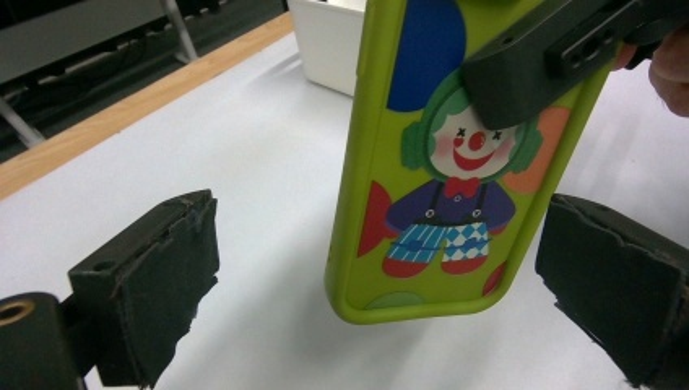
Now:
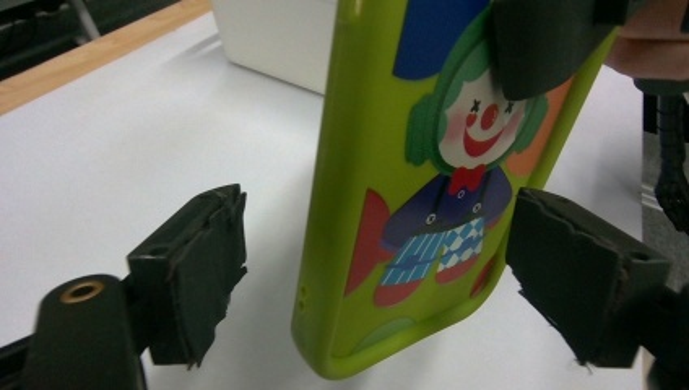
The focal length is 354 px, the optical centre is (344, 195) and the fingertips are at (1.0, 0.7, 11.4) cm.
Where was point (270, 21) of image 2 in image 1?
[347, 44]
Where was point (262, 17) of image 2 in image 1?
[340, 40]
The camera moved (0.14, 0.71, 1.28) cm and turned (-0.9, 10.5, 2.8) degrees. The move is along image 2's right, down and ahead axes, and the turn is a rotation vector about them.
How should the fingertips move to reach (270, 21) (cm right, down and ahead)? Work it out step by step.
Match in image 1: (347, 44)
Lens distortion: small
Without the rotation = (347, 44) rotated by (0.9, -10.5, -2.8) degrees = (274, 36)
Disparity in y = 36 - 21 = 15 px
Pixels from centre = 36 - 195 = -159 px
Depth = (focal length · move down - pixels from centre · move ahead) / disparity = (354 · 0.71 - (-159) · 1.28) / 15 = (251.34 - (-203.52)) / 15 = 454.86 / 15 = 30.3 cm
Right of the camera = (x - centre x) · depth / focal length = (270 - 344) · 30.3 / 354 = -6.3 cm
Down from the camera = (y - centre y) · depth / focal length = (21 - 195) · 30.3 / 354 = -14.9 cm
Offset = (right, down, depth) - fingertips = (-6.3, -14.9, 30.3) - (1.0, 0.7, 11.4) = (-7.3, -15.6, 18.9) cm
Would the fingertips close on that exact spot? no
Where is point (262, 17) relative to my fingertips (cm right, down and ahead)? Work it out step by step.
Match in image 1: (340, 40)
Lens distortion: small
Without the rotation = (340, 40) rotated by (0.9, -10.5, -2.8) degrees = (266, 32)
Disparity in y = 32 - 17 = 15 px
Pixels from centre = 32 - 195 = -163 px
Depth = (focal length · move down - pixels from centre · move ahead) / disparity = (354 · 0.71 - (-163) · 1.28) / 15 = (251.34 - (-208.64)) / 15 = 459.98 / 15 = 30.7 cm
Right of the camera ≈ -7.2 cm
Down from the camera ≈ -15.6 cm
Offset = (right, down, depth) - fingertips = (-7.2, -15.6, 30.7) - (1.0, 0.7, 11.4) = (-8.2, -16.3, 19.3) cm
Would the fingertips close on that exact spot? no
